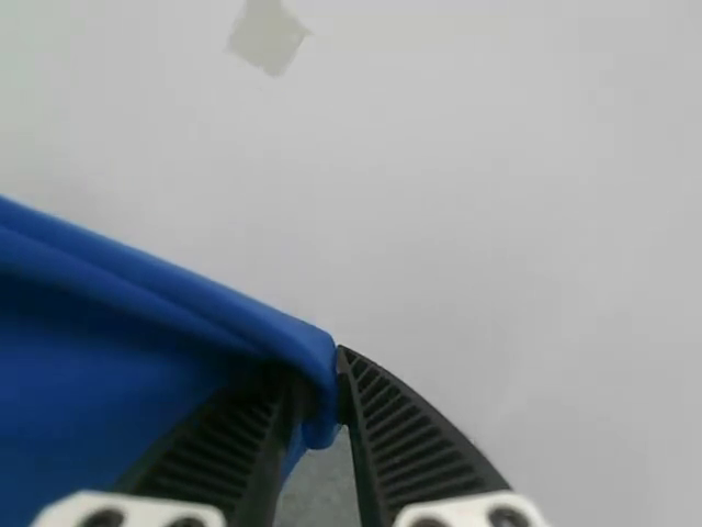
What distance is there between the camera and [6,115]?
0.394 meters

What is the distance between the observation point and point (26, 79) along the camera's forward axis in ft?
1.282

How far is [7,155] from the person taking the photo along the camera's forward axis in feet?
1.323

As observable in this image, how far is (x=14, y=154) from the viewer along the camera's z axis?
15.91 inches

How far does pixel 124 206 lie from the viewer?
1.342 feet

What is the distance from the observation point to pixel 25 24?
38.7cm
